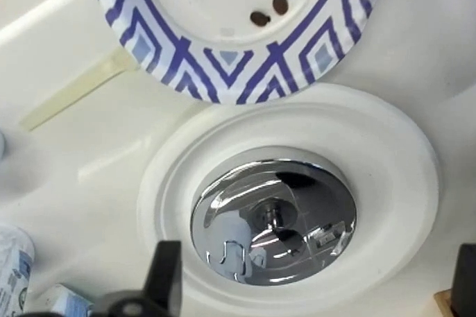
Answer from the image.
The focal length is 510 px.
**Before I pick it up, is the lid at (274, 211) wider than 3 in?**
yes

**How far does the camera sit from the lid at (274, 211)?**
about 15.5 in

